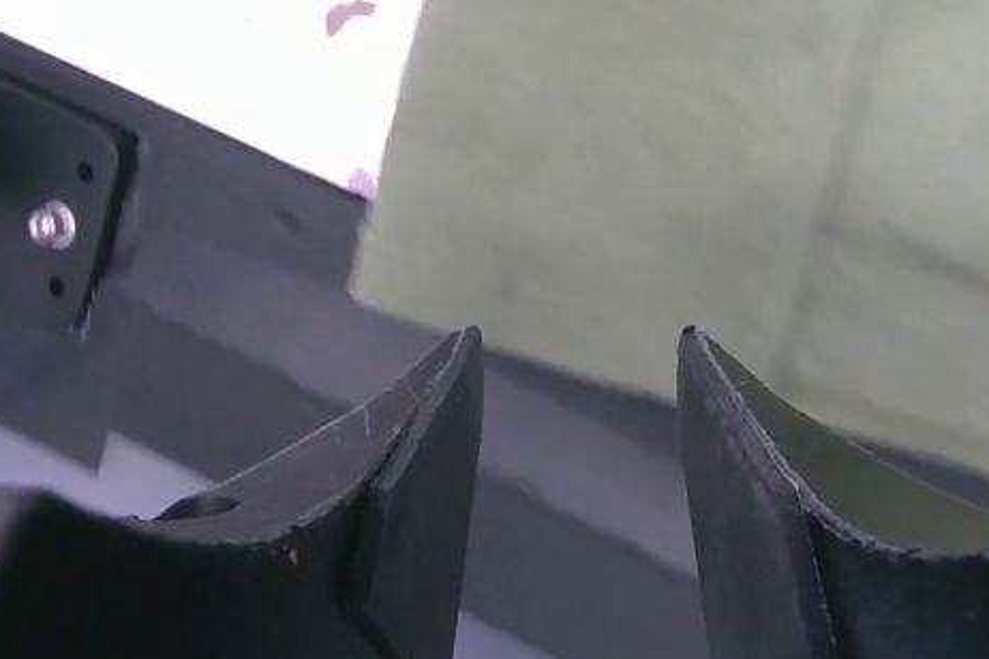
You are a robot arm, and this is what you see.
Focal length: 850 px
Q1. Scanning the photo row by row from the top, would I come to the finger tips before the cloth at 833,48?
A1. no

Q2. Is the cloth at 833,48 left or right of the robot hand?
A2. right

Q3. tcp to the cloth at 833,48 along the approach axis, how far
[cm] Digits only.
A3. 10.1

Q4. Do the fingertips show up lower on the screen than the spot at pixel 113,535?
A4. no

